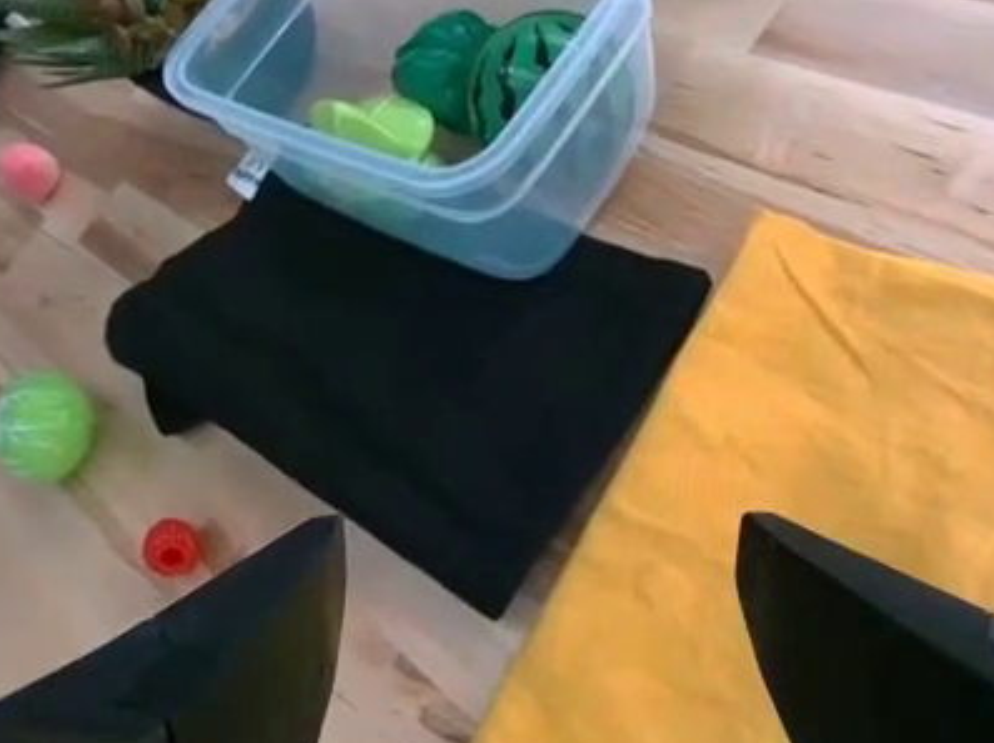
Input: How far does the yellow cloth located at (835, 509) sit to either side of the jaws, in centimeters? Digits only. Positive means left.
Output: -9.9
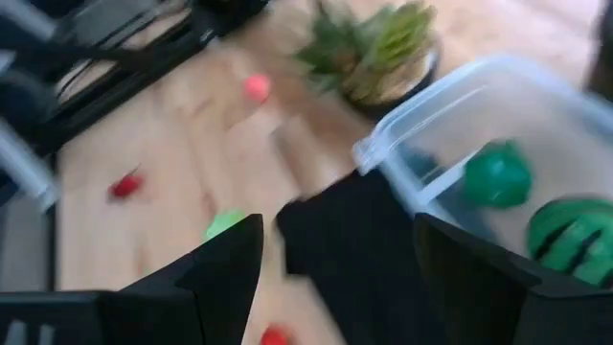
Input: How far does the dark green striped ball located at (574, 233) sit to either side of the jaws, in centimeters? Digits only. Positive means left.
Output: -14.1
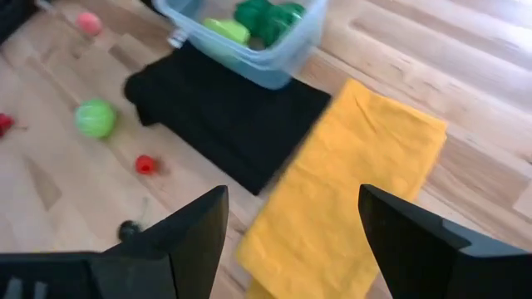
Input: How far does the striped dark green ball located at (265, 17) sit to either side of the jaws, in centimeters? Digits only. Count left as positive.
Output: 1.8
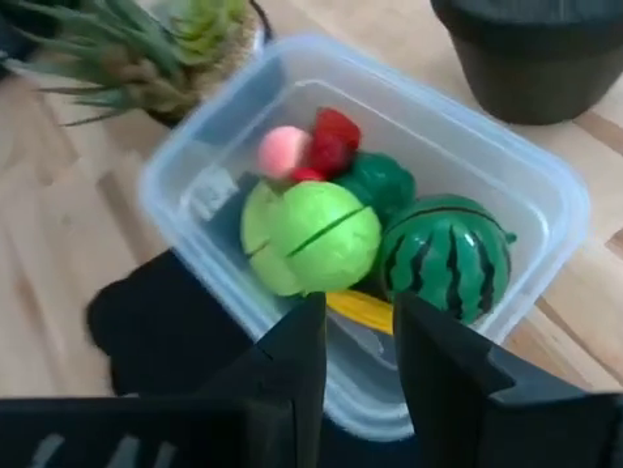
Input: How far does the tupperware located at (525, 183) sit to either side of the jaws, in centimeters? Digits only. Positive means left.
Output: -6.9
